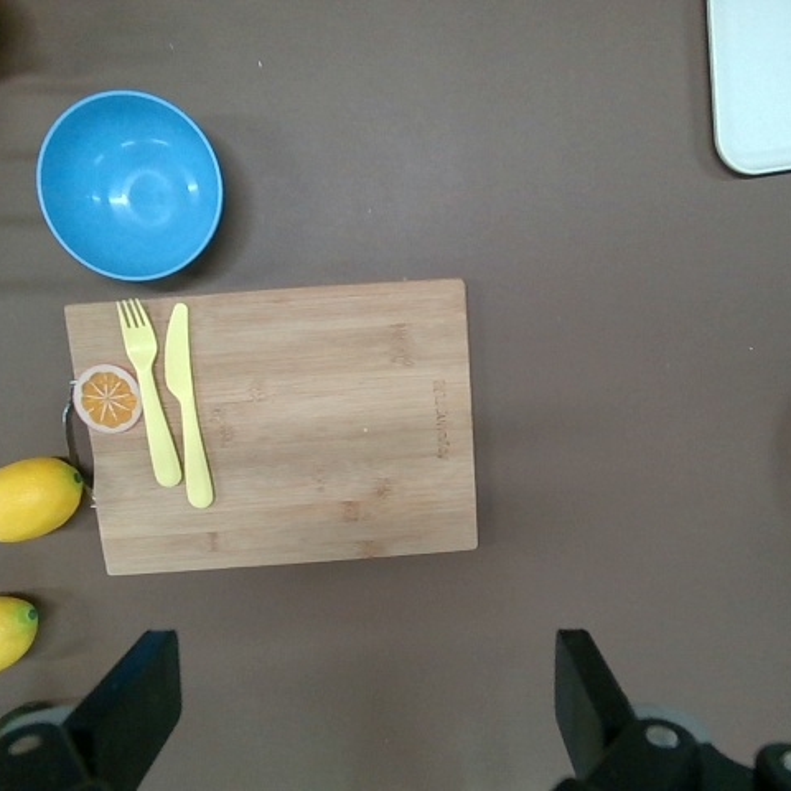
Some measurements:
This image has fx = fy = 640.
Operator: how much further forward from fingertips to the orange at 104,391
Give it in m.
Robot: The orange at 104,391: 0.367m.
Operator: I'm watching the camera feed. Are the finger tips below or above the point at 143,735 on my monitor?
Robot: In the picture, the finger tips are above the point at 143,735.
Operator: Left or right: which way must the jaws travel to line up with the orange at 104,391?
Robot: Left for the orange at 104,391.
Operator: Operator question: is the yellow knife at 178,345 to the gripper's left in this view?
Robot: Yes.
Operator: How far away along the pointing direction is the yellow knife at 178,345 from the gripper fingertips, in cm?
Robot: Estimated 36.7cm.
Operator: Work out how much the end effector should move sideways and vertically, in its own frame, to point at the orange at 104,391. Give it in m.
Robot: You'd move 0.242m to the left and 0.040m up.
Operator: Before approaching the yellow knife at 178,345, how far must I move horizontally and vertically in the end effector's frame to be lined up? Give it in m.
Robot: You'd move 0.179m to the left and 0.078m up.
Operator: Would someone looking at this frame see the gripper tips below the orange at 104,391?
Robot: Yes.
